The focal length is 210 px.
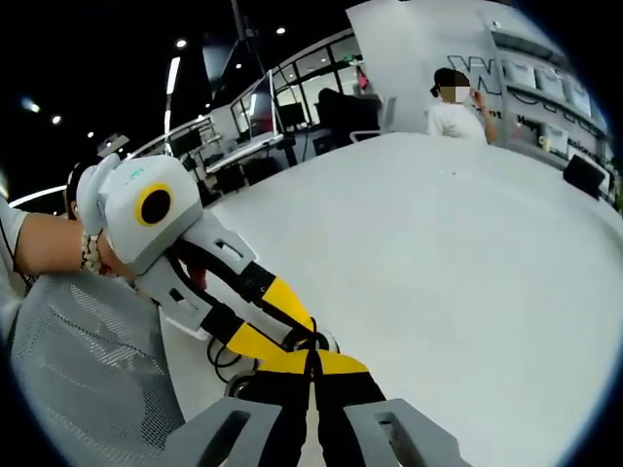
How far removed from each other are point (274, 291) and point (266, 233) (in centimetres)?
19.2

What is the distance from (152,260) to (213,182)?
3931mm

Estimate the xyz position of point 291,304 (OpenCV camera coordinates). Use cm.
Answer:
(-1.6, 3.9, 13.9)

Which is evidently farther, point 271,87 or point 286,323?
point 271,87

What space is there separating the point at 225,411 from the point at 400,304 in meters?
0.160

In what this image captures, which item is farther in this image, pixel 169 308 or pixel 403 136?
pixel 403 136

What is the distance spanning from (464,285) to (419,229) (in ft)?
0.338

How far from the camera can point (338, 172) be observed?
1.587 feet

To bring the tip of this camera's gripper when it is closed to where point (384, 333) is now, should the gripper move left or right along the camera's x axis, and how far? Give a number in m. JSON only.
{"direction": "right", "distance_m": 0.052}

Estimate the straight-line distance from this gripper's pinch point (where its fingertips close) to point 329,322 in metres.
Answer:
0.045

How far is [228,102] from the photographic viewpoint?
377.4 centimetres

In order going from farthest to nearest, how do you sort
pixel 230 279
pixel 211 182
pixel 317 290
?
pixel 211 182, pixel 317 290, pixel 230 279

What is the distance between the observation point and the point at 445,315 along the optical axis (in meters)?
0.143

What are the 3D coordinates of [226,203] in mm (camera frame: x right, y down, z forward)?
(-233, -118, 503)

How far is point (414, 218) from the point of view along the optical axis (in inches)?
10.37

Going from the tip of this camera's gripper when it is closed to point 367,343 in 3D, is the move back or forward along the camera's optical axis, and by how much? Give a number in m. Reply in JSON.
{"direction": "forward", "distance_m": 0.020}

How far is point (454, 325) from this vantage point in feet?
0.437

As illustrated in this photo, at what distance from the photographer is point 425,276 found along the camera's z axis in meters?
0.182

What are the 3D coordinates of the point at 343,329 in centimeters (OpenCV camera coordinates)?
(2.4, 6.7, 16.1)

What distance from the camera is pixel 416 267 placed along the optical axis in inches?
7.67

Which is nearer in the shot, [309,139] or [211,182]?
[309,139]

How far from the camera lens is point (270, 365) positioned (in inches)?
3.17

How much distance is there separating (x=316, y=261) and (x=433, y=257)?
13.3 centimetres

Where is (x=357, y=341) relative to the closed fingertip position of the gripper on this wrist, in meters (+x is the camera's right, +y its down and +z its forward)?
(0.030, 0.012, 0.024)

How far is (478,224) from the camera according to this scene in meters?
0.220

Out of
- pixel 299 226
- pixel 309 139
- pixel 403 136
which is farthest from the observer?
pixel 309 139

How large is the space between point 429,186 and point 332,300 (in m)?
0.298
